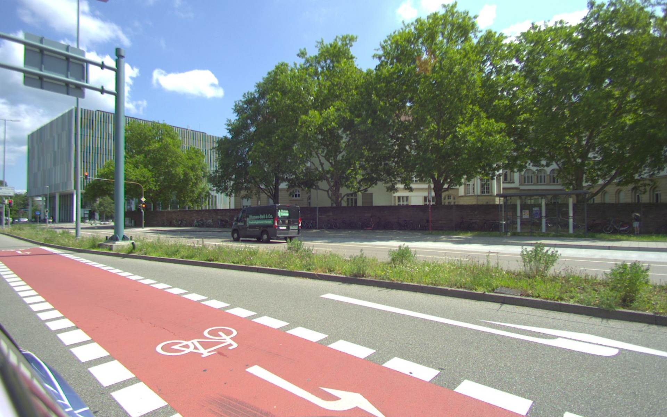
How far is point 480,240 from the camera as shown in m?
19.2

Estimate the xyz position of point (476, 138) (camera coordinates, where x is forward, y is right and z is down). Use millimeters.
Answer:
(22190, 9501, -4297)

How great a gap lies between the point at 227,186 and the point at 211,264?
104 ft

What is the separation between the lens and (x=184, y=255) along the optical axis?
10424mm

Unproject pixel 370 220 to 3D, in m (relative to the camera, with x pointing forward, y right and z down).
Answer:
(32.76, 3.99, 1.16)

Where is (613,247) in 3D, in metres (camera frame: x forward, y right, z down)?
(14.96, 12.30, 1.68)

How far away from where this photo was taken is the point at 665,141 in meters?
23.1

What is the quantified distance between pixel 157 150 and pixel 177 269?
4610 centimetres

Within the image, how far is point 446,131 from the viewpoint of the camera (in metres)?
26.9

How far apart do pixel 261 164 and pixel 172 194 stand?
109 feet

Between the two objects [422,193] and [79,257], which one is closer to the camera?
[79,257]

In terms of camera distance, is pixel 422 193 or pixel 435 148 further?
pixel 422 193

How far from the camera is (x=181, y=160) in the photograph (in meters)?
50.3

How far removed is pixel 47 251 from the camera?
1424 centimetres

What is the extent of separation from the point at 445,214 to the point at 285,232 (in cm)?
1664

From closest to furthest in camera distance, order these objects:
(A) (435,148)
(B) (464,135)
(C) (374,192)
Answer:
1. (B) (464,135)
2. (A) (435,148)
3. (C) (374,192)

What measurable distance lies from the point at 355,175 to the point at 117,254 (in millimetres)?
32215

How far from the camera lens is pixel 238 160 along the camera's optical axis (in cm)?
3396

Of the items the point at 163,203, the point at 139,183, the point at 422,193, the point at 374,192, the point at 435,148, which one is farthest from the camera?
the point at 422,193

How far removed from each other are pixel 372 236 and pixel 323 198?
2081cm

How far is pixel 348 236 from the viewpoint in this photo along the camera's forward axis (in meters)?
25.2

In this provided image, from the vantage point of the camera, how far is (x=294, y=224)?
19696 mm

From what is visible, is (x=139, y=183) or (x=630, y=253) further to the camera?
(x=139, y=183)
